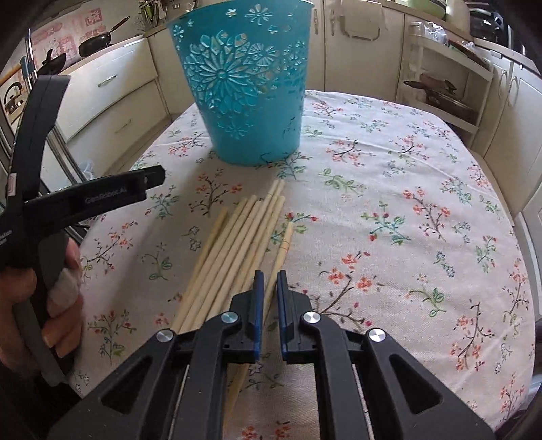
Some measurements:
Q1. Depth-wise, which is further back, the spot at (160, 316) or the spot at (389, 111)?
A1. My answer is the spot at (389, 111).

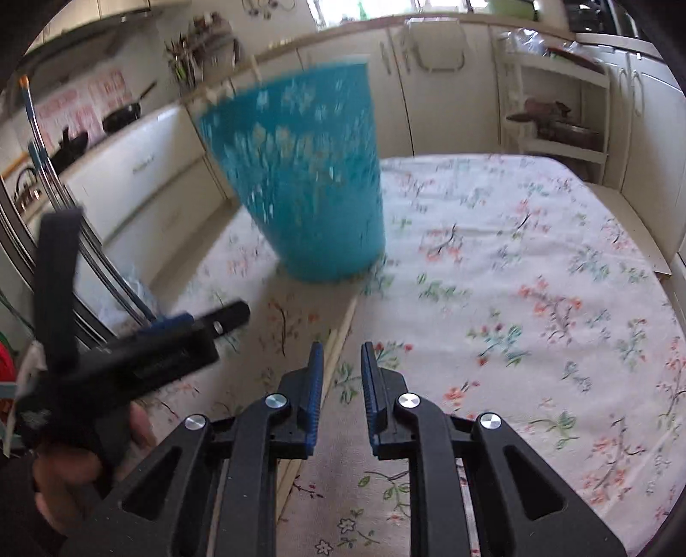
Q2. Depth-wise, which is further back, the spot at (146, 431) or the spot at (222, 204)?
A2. My answer is the spot at (222, 204).

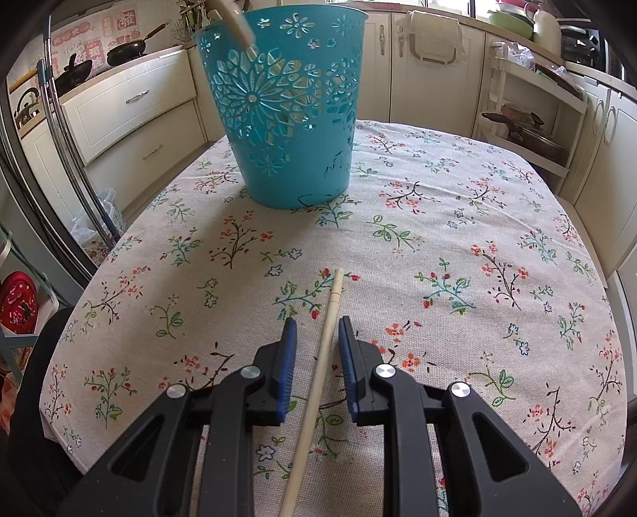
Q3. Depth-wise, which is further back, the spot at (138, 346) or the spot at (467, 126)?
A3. My answer is the spot at (467, 126).

